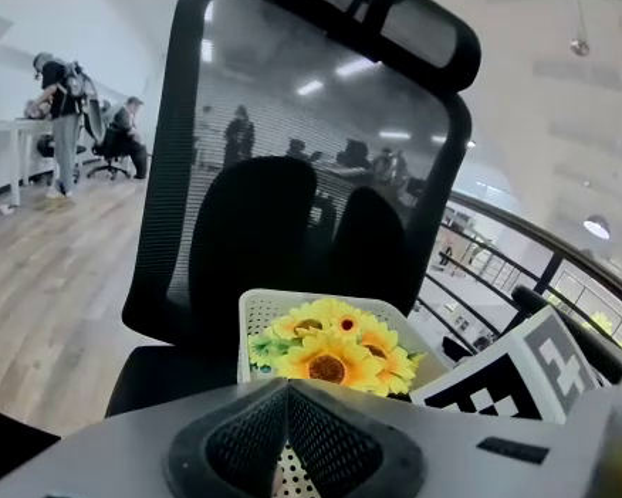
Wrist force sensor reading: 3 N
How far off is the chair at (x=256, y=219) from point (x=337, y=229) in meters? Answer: The distance separating point (x=337, y=229) and the chair at (x=256, y=219) is roughly 0.113 meters.
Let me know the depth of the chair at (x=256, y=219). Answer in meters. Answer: The chair at (x=256, y=219) lies at roughly 0.252 meters from the camera.
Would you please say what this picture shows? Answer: It shows a robot gripper's view of a basket of yellow flowers on a black office chair in a bright office space.
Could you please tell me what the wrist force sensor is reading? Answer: The wrist force sensor is reading 3 N.
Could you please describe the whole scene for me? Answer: A white basket of yellow artificial-looking flowers sits on a black mesh-backed office chair, with a white object bearing black-and-white square patterns beside it. Behind the chair is a bright office with a wooden floor, a few people on the left and a dark railing on the right. The dark gripper fingers are visible at the bottom of the view.
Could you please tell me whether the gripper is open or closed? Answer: It looks closed.
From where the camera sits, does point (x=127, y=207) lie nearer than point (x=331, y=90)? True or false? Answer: false
